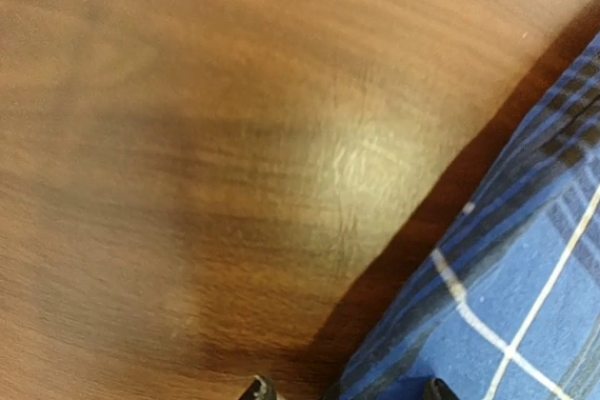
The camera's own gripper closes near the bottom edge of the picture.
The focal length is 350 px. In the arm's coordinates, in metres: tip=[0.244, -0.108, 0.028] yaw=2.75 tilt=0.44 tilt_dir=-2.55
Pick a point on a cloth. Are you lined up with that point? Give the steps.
Cloth: at (539, 306)
Where the gripper would land: (347, 391)
Error right in the picture ~ 0.070 m
Error up in the picture ~ 0.019 m
Picture right, in the arm's axes = (cos(yaw), sin(yaw)) = (cos(2.75), sin(2.75)) = (-0.924, 0.382)
Picture up, in the arm's axes = (-sin(yaw), cos(yaw)) = (-0.382, -0.924)
Move = error right * picture right + error up * picture up = 0.070 * (-0.924, 0.382) + 0.019 * (-0.382, -0.924) = (-0.072, 0.009) m
Target = tip + move = (0.244, -0.108) + (-0.072, 0.009) = (0.172, -0.099) m
Length of the move = sqrt((-0.072)**2 + 0.009**2) = 0.073 m
Lined up (within 0.02 m)? 0.073 >= 0.02, so no
